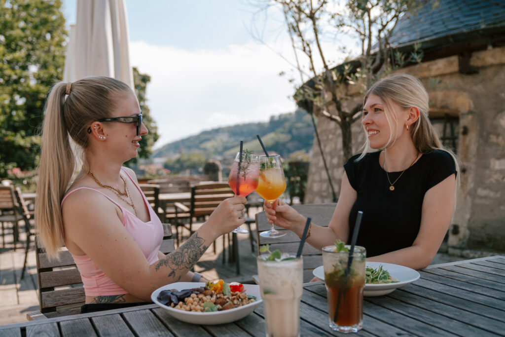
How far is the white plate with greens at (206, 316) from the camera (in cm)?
108.8
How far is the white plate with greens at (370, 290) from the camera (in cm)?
134.8
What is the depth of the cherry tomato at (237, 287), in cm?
127.1
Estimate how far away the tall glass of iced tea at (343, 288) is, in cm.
101.6
